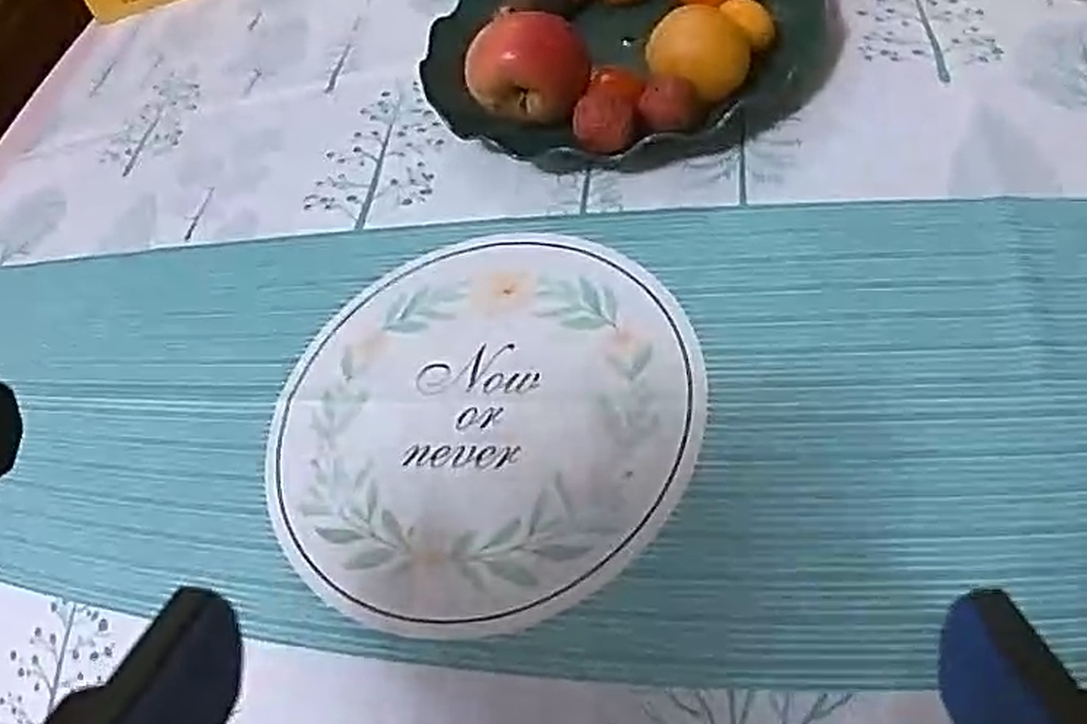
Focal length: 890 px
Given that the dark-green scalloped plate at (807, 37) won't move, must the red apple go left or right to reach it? right
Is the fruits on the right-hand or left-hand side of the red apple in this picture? right
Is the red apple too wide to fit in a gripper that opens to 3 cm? Yep.
